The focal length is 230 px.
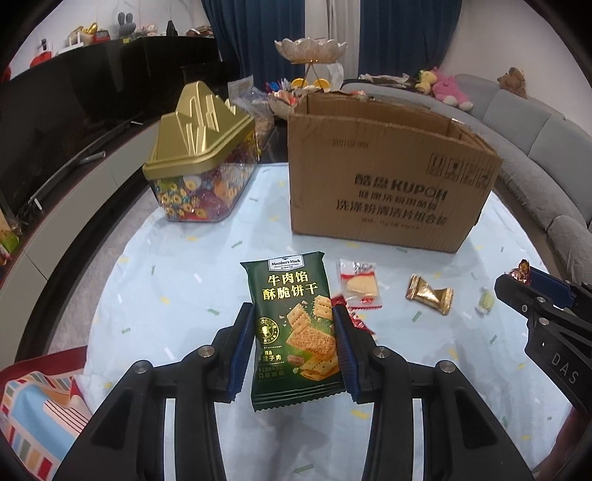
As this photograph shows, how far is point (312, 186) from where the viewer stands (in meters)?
0.231

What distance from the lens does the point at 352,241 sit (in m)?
0.280

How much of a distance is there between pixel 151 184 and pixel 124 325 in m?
0.196

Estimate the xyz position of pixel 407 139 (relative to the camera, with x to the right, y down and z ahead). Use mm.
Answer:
(103, -101, 169)

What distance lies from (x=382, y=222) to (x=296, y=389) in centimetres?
20.9

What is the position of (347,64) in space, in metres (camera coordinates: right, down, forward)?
(0.594, -2.068, 1.837)

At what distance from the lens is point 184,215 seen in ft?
1.015

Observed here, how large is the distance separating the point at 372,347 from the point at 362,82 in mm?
2279

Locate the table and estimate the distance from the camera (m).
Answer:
(155,259), 0.267 m

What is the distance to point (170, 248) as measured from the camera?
0.280m

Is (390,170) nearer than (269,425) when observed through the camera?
No

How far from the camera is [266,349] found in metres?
0.106

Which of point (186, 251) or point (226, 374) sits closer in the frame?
point (226, 374)

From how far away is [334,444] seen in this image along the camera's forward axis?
0.425 ft

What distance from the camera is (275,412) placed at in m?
0.152

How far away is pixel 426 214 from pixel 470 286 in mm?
113

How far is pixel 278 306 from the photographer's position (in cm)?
11.9

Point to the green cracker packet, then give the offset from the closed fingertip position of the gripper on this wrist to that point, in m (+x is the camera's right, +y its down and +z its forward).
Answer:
[292,326], offset (0.000, 0.004, -0.018)
